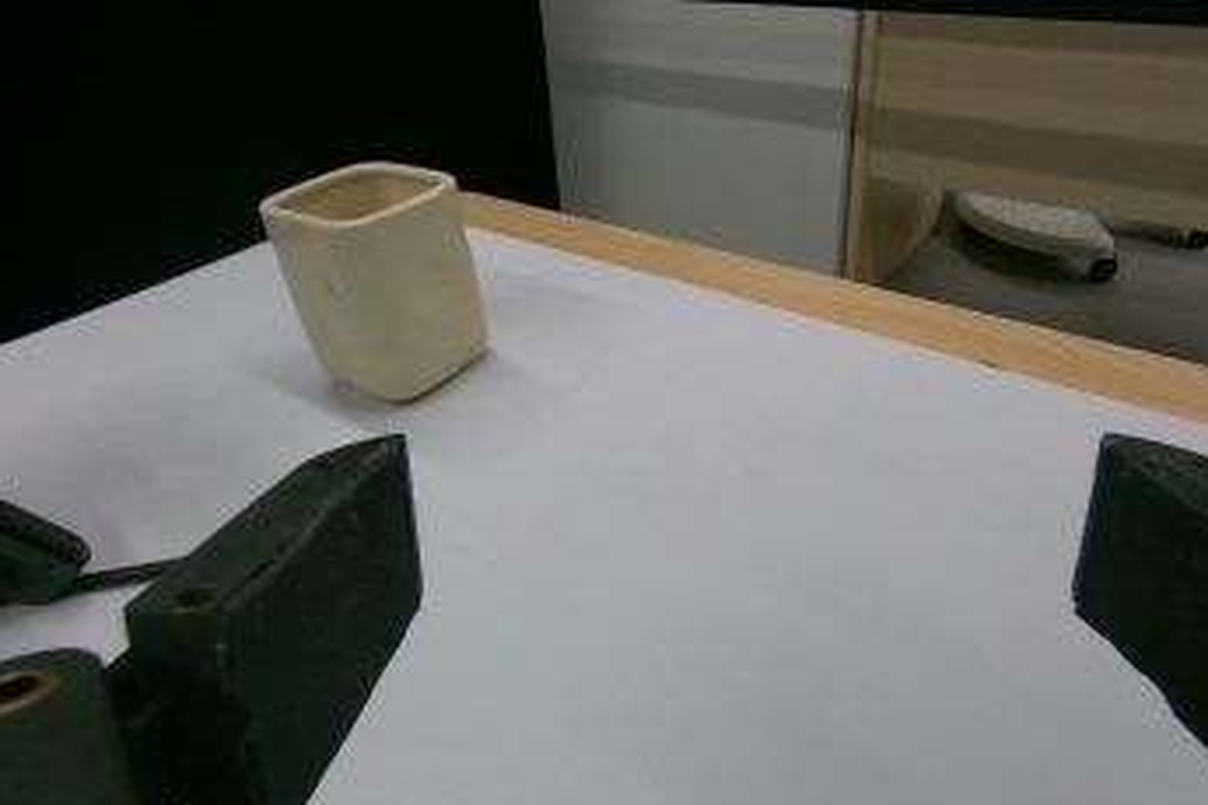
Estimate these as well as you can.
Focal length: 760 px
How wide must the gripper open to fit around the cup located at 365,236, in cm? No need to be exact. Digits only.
9
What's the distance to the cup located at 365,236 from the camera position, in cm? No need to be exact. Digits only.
36
